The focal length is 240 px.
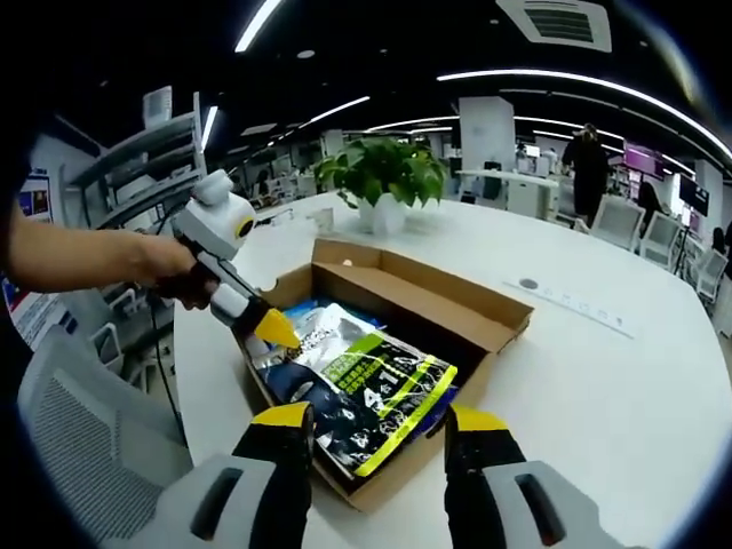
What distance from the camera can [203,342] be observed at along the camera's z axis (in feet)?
1.162

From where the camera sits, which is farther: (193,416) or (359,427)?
(193,416)

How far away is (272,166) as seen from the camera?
17.489ft

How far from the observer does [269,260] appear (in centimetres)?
64.3

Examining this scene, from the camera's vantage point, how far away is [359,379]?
0.193 metres

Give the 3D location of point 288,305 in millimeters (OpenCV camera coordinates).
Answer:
(-135, 19, 354)

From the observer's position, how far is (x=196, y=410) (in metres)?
0.232

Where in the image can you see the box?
[469,315]

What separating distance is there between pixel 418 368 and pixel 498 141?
5833mm

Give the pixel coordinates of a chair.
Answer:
(80,423)

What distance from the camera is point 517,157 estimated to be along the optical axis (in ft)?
13.578

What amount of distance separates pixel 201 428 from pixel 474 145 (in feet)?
19.761

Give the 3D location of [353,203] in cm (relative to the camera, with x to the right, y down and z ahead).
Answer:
(-7.5, -29.5, 74.9)

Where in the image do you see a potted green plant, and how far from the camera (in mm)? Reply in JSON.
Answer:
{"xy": [383, 172], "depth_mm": 571}

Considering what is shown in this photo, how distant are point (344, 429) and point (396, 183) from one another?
1.894ft

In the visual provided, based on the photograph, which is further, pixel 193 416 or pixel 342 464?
pixel 193 416

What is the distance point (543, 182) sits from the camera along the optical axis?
2.369 metres

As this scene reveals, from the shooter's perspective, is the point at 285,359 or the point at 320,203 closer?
the point at 285,359

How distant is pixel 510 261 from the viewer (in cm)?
50.1

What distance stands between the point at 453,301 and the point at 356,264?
7.17 inches
